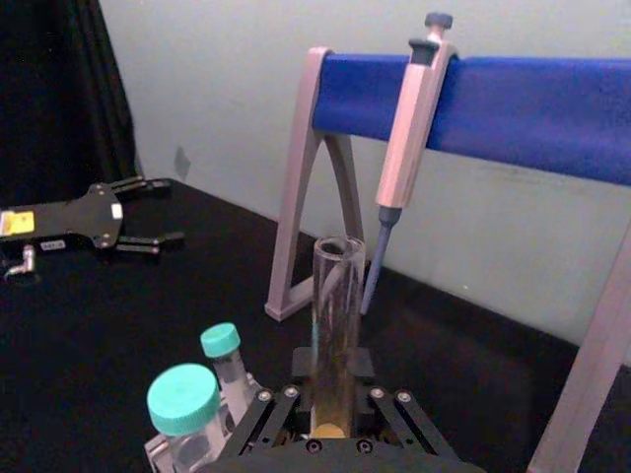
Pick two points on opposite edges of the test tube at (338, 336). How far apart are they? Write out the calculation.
True size ≈ 1.6 cm
Opposite edges: (311, 336), (358, 337)
Apparent size = √((358 − 311)² + (337 − 336)²) = 47 px
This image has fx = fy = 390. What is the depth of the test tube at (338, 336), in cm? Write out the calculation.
Depth = focal length × true size / apparent size = 390 × 1.6 / 47 = 13.3 cm
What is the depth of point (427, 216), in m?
0.465
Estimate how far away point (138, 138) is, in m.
0.927
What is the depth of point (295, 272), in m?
0.525
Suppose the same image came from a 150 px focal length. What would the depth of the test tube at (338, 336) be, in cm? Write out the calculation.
Depth = focal length × true size / apparent size = 150 × 1.6 / 47 = 5.1 cm
